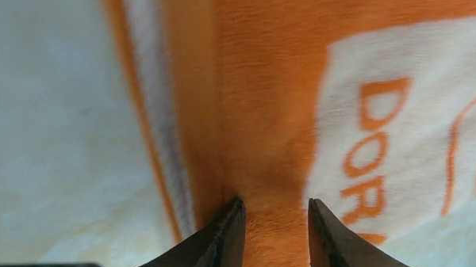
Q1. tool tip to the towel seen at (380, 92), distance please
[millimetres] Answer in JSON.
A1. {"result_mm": 71}

